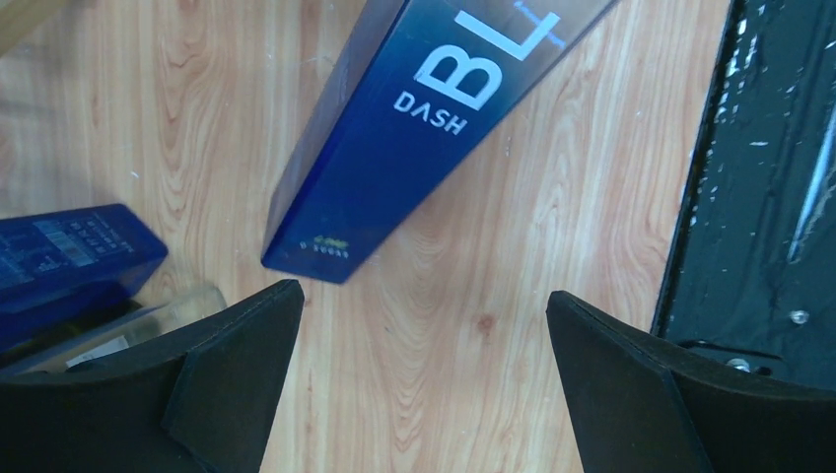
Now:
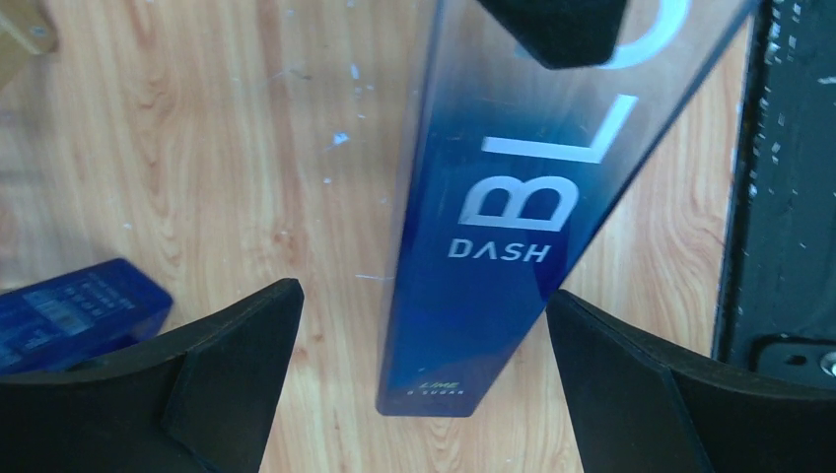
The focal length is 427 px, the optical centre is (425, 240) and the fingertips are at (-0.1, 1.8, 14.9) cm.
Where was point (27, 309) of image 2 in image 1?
[37, 235]
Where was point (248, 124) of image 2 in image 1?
[275, 99]
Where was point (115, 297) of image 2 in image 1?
[117, 239]
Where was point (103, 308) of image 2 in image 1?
[106, 247]
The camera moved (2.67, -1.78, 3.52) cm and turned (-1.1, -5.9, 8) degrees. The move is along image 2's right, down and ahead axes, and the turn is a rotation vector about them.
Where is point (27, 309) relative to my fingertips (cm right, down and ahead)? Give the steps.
Match in image 1: (37, 235)
Lens distortion: small
Without the rotation = (37, 235) rotated by (1.1, 5.9, -8) degrees = (113, 274)
Disparity in x = 113 − 27 = 86 px
Pixels from centre = 113 − 425 = -312 px
Depth = (focal length × move right − pixels from centre × move ahead) / disparity = (427 × 2.67 − (-312) × 3.52) / 86 = (1140.09 − (-1098.24)) / 86 = 2238.33 / 86 = 26.0 cm
Right of the camera ≈ -24.6 cm
Down from the camera ≈ 4.3 cm
Offset = (right, down, depth) − fingertips = (-24.6, 4.3, 26.0) − (-0.1, 1.8, 14.9) = (-24.5, 2.5, 11.1) cm
If I closed now, would that point be between the fingertips? no
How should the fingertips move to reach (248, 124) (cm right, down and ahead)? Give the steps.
Match in image 1: (275, 99)
Lens distortion: small
Without the rotation = (275, 99) rotated by (1.1, 5.9, -8) degrees = (304, 113)
Disparity in x = 304 − 248 = 56 px
Pixels from centre = 304 − 425 = -121 px
Depth = (focal length × move right − pixels from centre × move ahead) / disparity = (427 × 2.67 − (-121) × 3.52) / 56 = (1140.09 − (-425.92)) / 56 = 1566.01 / 56 = 28.0 cm
Right of the camera = (x − centre x) × depth / focal length = (248 − 425) × 28.0 / 427 = -11.6 cm
Down from the camera = (y − centre y) × depth / focal length = (124 − 240) × 28.0 / 427 = -7.6 cm
Offset = (right, down, depth) − fingertips = (-11.6, -7.6, 28.0) − (-0.1, 1.8, 14.9) = (-11.5, -9.4, 13.1) cm
If I closed now, would that point be between the fingertips? no
